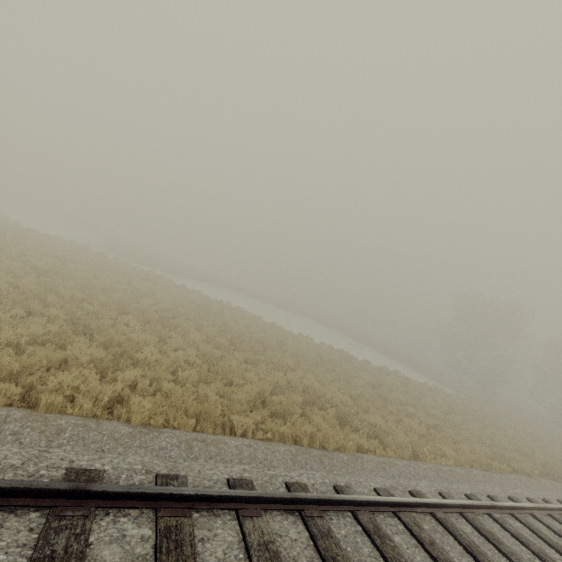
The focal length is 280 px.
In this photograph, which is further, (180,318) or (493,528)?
(180,318)

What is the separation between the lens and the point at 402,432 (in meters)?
10.5

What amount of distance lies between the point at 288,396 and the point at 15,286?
10.1 metres

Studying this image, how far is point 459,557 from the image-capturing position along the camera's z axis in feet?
15.7

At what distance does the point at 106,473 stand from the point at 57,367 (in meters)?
4.34

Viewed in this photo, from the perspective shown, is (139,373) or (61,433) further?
(139,373)

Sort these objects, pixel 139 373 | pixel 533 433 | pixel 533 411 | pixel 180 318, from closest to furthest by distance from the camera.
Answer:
1. pixel 139 373
2. pixel 180 318
3. pixel 533 433
4. pixel 533 411

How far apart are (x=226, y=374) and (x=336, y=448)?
407cm

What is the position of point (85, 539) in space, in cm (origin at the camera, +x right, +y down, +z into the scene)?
(-194, 257, 279)

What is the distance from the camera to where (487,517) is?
6477 mm

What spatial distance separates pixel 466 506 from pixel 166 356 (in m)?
8.68

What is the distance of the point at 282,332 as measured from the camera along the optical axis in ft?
72.1

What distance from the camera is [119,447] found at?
14.4 ft

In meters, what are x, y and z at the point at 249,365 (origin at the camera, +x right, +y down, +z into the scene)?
(-1.24, 3.37, 11.16)

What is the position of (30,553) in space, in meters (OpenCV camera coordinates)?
(-2.29, 2.49, 2.56)

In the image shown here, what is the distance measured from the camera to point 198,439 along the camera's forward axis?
5297 mm

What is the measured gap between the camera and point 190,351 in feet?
31.8

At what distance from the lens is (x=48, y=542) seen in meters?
2.65

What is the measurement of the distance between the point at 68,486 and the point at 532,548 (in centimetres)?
870

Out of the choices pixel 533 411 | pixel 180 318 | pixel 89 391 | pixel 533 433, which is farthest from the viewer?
pixel 533 411

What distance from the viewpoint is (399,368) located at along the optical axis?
35.0 metres

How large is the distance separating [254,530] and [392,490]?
3.77 metres

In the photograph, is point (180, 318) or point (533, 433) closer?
point (180, 318)
